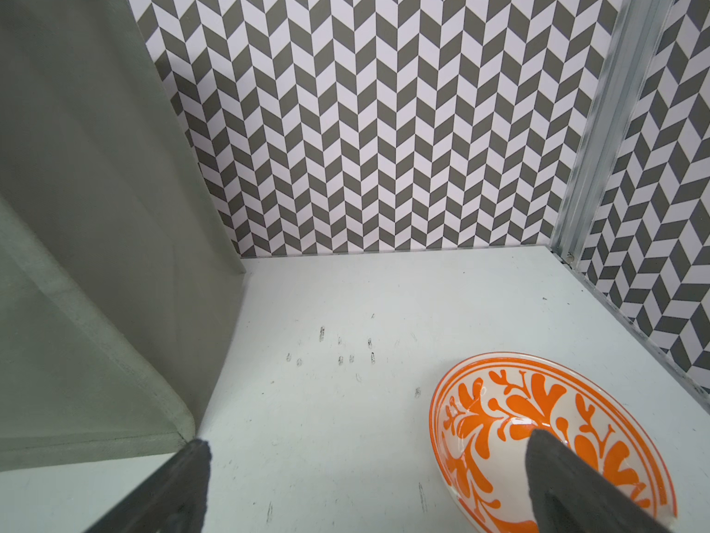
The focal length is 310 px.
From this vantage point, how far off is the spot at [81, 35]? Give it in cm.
20.2 centimeters.
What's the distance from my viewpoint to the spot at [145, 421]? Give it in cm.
21.4 centimeters.
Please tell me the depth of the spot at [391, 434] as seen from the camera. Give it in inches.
9.6 inches.
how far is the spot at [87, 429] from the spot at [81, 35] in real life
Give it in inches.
9.6 inches.
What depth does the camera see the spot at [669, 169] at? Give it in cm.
36.2 centimeters.
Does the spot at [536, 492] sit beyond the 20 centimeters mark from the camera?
No.
